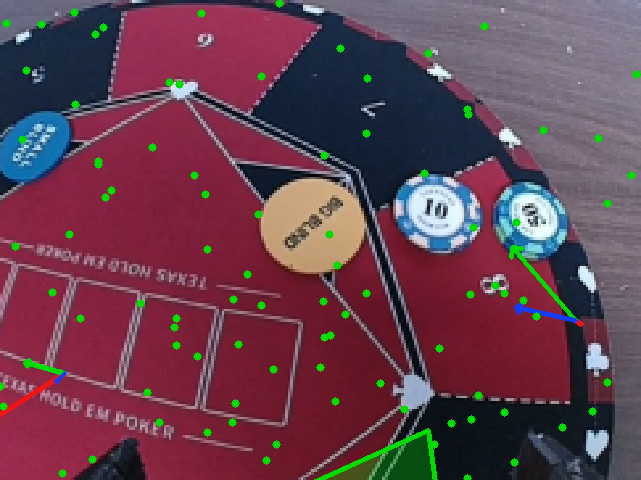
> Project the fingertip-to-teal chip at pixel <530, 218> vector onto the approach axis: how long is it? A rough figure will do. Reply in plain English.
It's 14 cm.
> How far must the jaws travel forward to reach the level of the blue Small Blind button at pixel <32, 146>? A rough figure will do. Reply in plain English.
Looks like 17 cm.
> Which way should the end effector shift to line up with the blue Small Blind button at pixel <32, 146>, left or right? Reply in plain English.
The answer is left.
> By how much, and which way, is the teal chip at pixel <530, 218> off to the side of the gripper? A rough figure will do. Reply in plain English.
It's 10 cm to the right.
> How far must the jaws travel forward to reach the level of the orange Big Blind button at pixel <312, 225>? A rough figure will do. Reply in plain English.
The orange Big Blind button at pixel <312, 225> is 14 cm ahead.
